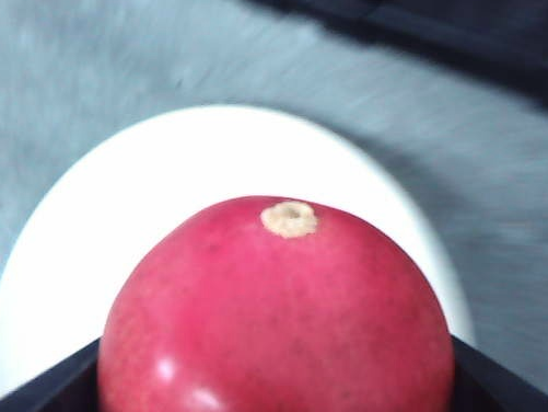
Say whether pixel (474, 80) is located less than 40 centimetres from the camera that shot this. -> Yes.
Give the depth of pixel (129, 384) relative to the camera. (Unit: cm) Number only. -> 8.3
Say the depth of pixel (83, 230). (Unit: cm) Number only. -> 23.2
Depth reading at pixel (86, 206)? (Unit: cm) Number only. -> 23.1
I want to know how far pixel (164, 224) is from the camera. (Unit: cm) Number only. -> 23.2
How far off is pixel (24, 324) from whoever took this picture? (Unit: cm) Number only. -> 22.5
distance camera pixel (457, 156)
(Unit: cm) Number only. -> 20.5
